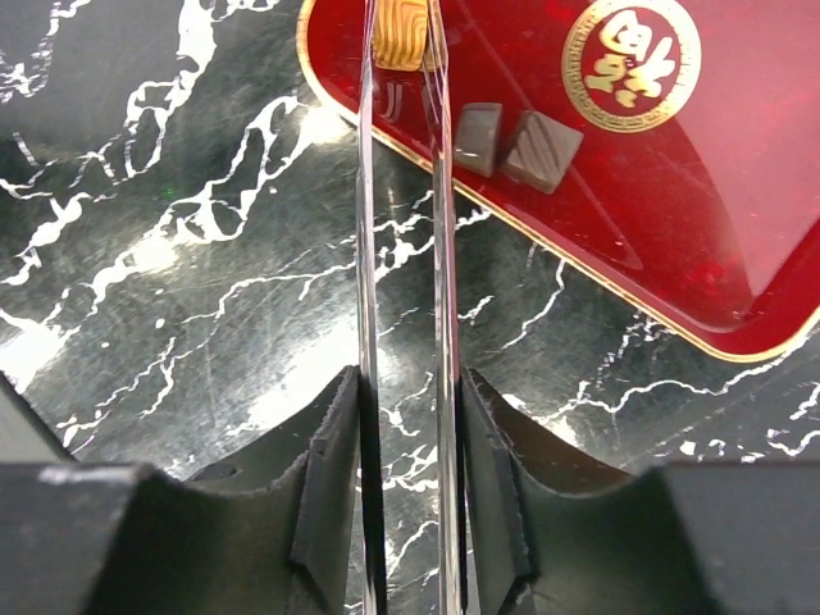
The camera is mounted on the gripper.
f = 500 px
Panning which way, right or left, would be sensible if you want the dark brown chocolate @ x=541, y=153 centred in the shot?
Answer:
right
If the centre marker had to be moved to sit on the dark brown chocolate @ x=541, y=153, should the marker go right or left?
Answer:
right
